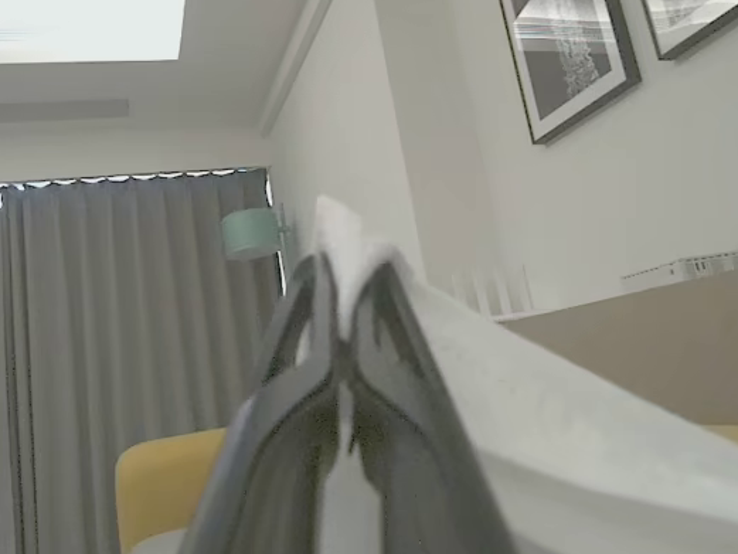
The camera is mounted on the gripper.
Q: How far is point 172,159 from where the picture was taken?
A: 3.93 m.
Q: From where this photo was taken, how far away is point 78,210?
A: 3.75 m.
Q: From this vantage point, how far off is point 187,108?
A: 3.75 m.
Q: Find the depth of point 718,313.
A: 1.11 m.
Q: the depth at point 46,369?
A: 3.56 m.
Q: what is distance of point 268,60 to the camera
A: 3.37 m.
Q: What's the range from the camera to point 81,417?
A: 3.57 m.
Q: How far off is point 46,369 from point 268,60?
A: 1.96 m.
